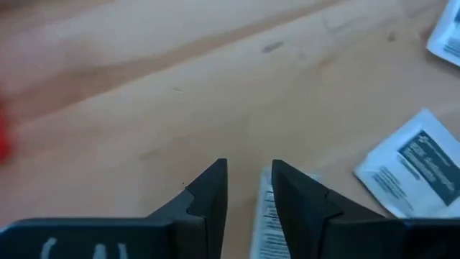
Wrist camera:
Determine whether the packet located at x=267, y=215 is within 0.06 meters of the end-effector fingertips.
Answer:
yes
